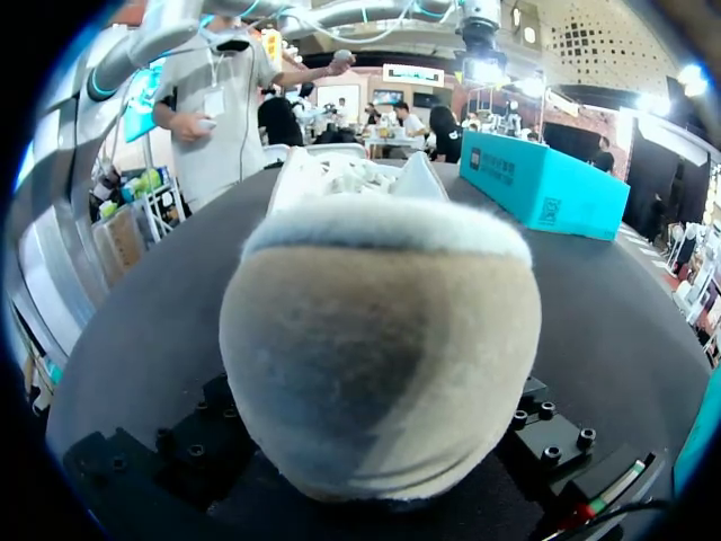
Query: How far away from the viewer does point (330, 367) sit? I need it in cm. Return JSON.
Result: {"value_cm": 3.9}
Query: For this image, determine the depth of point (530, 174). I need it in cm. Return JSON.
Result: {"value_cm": 29.7}
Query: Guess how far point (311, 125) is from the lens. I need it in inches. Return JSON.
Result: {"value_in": 98.0}
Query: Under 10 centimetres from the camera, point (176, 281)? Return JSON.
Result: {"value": false}
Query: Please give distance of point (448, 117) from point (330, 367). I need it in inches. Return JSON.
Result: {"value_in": 78.5}
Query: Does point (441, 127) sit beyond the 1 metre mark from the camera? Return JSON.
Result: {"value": true}
